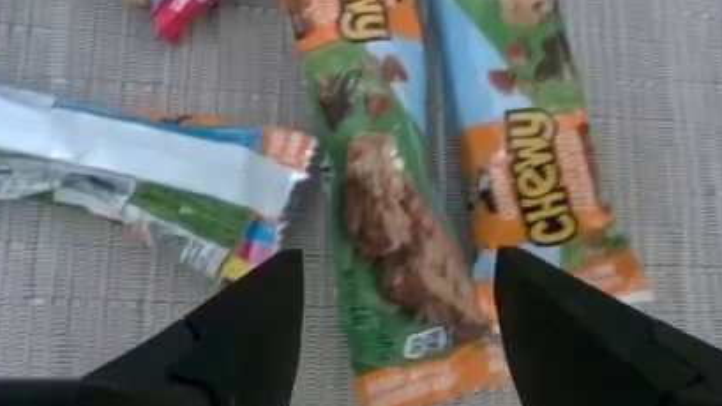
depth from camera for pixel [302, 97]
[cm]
15.3 cm
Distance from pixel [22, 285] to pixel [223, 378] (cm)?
10.1 cm
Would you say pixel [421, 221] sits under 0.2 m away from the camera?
yes
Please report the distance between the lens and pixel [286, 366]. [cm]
9.2 cm
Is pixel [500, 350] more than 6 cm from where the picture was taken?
yes
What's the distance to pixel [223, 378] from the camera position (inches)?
2.5 in
